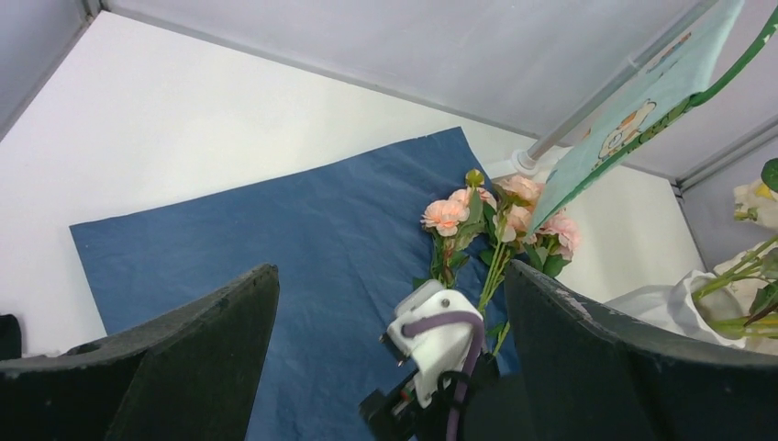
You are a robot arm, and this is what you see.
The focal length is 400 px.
### What translation vector, in centimeters, points from the camera to the pale bloom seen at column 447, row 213? Axes: x right, y down, z forward.
(7.1, -1.1, 54.0)

